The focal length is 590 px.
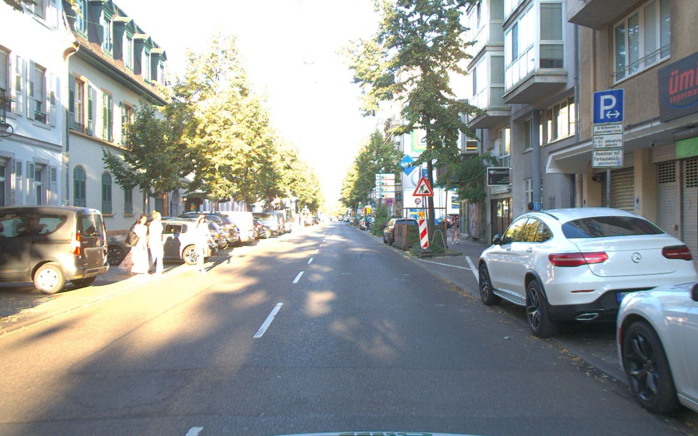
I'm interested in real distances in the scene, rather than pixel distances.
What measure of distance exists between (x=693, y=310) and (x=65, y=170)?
2639cm

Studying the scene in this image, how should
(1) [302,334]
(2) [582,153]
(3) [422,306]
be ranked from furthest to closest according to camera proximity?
(2) [582,153], (3) [422,306], (1) [302,334]

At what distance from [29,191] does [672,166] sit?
2213 centimetres

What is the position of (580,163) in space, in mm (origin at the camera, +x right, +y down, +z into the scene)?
(6782, -1451, 17616)

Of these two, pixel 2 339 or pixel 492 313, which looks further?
pixel 492 313

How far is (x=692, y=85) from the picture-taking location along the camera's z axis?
34.8 feet

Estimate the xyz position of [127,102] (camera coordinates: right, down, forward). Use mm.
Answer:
(-13011, -6103, 33646)

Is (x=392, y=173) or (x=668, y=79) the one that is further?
(x=392, y=173)

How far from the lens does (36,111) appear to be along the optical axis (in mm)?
23717

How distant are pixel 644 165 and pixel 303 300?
9.67m

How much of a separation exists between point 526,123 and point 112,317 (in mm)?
20791

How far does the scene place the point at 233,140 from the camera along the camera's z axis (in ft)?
105

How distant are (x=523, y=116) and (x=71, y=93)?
20.0m

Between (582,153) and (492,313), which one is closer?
(492,313)

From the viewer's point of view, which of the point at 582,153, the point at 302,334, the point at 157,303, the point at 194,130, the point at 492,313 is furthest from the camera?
the point at 194,130

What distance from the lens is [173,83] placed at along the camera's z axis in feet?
115

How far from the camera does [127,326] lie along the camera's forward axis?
28.8ft

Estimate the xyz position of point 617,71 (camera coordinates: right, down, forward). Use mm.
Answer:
(7383, -3836, 16518)

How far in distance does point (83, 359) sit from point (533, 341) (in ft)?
17.7

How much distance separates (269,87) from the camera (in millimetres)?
36061

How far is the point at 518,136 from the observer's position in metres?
26.0

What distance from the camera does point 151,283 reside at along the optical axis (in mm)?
14649

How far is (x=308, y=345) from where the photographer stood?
7.02 m
